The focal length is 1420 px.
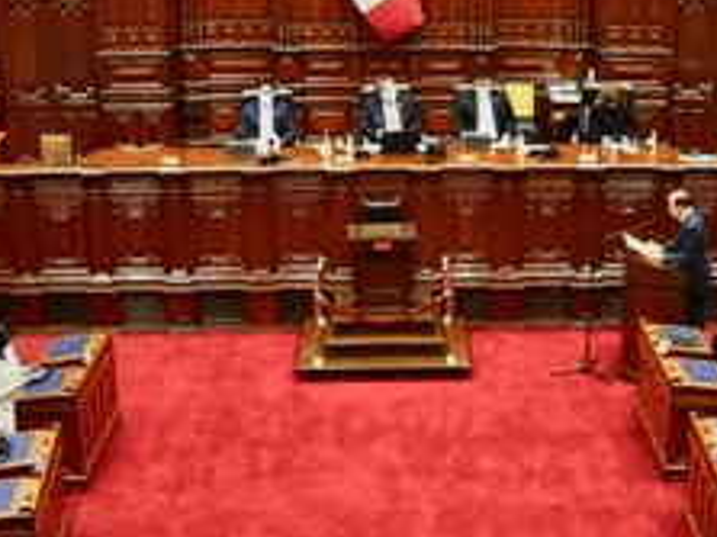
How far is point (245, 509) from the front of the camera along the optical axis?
9.50 m

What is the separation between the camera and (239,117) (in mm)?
14469

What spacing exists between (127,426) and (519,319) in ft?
12.2

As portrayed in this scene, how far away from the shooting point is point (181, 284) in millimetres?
12545

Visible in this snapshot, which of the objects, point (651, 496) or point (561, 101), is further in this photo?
point (561, 101)

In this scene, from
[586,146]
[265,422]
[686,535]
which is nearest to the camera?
[686,535]

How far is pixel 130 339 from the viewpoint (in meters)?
12.5

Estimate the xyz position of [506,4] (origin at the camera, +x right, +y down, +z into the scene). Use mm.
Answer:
(1595, -2809, 15432)

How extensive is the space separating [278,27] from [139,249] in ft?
12.7

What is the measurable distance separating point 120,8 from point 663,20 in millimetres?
5755

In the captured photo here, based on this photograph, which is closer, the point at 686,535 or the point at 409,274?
the point at 686,535

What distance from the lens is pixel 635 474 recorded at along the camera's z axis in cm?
983

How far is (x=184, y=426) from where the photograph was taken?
10779mm

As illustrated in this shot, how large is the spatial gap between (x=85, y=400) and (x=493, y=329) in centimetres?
405

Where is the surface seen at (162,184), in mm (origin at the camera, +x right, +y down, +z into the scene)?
(-1679, -706, 12382)

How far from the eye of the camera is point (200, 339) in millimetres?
12456

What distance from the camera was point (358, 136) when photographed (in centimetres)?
1430

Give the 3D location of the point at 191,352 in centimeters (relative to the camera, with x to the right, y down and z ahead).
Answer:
(-143, 72, 1218)

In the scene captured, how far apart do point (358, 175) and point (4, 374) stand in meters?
3.82

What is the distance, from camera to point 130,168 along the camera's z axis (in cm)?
1239

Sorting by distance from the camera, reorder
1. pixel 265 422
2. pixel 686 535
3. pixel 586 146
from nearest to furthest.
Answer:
1. pixel 686 535
2. pixel 265 422
3. pixel 586 146

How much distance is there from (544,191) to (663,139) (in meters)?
3.77

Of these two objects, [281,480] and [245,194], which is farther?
[245,194]
